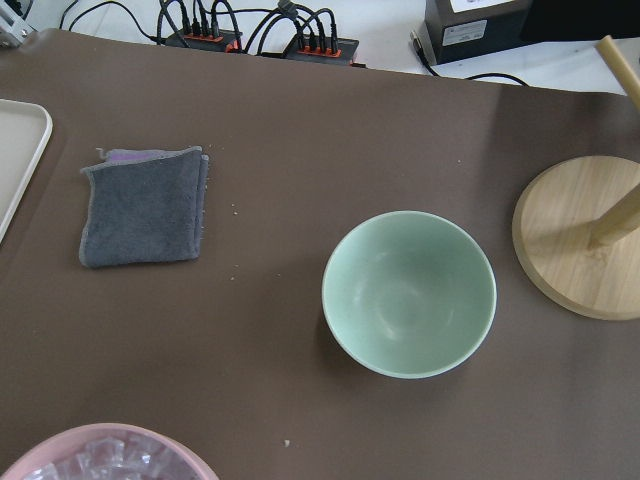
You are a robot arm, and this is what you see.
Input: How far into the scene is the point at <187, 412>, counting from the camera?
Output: 41.2 centimeters
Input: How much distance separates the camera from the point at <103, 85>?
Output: 54.8 centimeters
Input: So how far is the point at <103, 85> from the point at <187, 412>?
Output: 38.9 centimeters
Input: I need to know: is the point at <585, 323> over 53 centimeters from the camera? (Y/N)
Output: N
